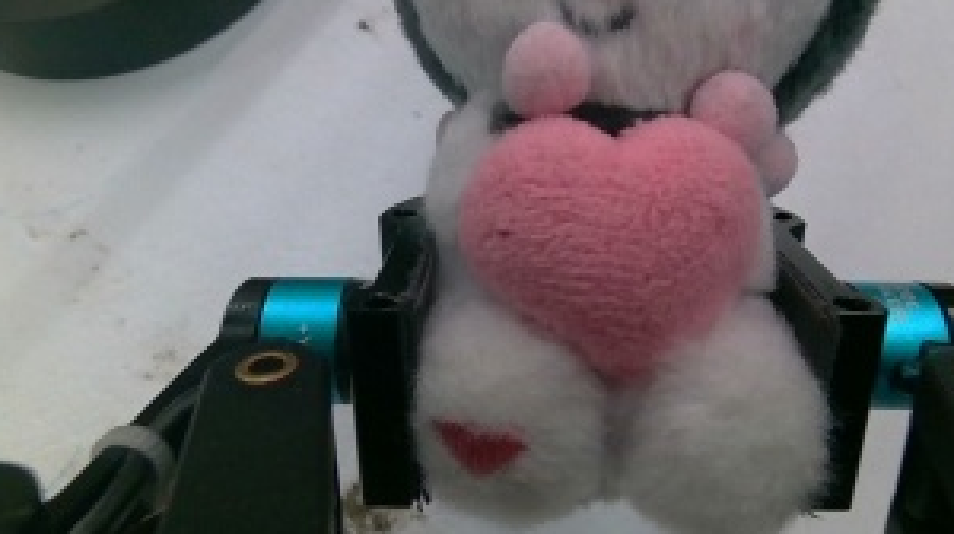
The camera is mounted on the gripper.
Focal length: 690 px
<question>Where along the depth axis is the pink fabric heart near (608, 224), counting from the camera (cm)? Roughly is fine.</question>
<answer>5 cm.</answer>
<question>would the pink fabric heart near (608, 224) be more than 1.2 cm across</question>
<answer>Yep.</answer>
